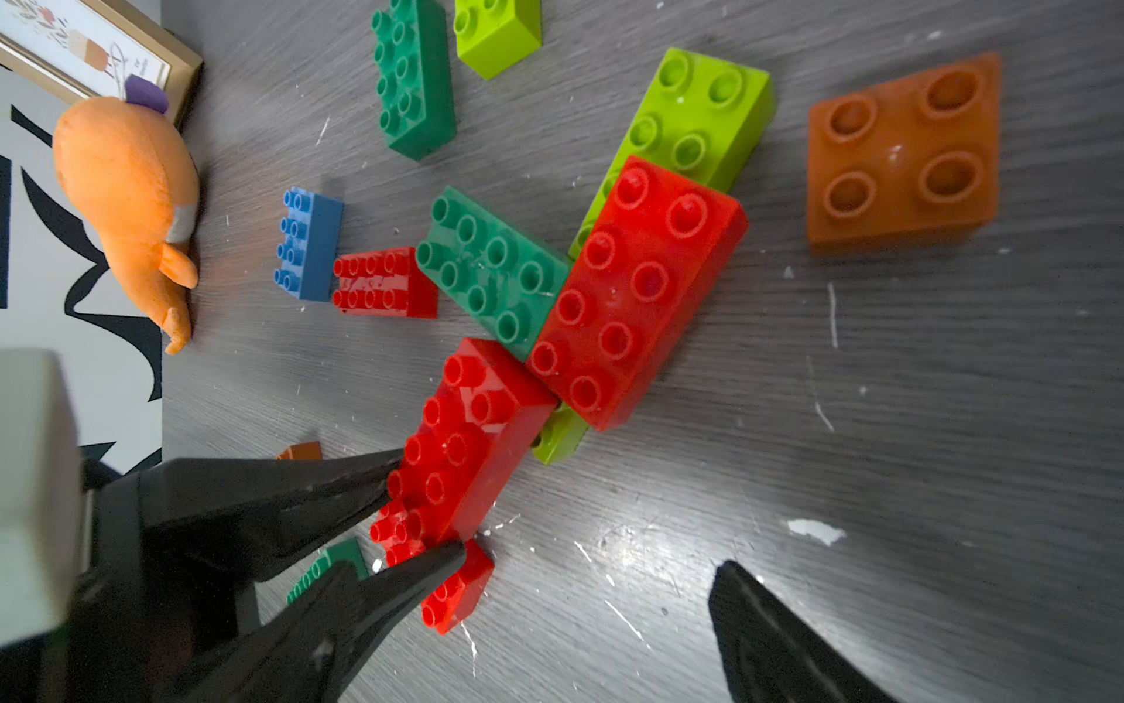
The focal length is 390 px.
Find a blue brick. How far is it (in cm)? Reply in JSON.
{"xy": [310, 228], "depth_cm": 25.3}
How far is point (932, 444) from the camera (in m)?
0.098
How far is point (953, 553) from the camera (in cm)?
9.6
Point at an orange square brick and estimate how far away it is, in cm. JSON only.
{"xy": [903, 142], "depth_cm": 8.7}
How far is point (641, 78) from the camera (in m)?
0.141
